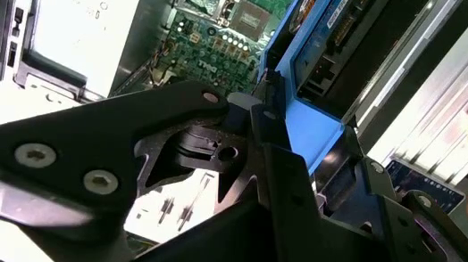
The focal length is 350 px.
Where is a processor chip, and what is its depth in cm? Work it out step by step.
Location: (251, 18)
Edge pixels: (235, 13), (264, 27)
Apparent size = √((264 − 235)² + (27 − 13)²) = 32 px
Actual size ≈ 4.1 cm
Depth = focal length × actual size / apparent size = 350 × 4.1 / 32 = 44.8 cm
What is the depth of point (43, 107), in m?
0.345
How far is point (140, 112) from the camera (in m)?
0.087
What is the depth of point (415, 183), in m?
0.584
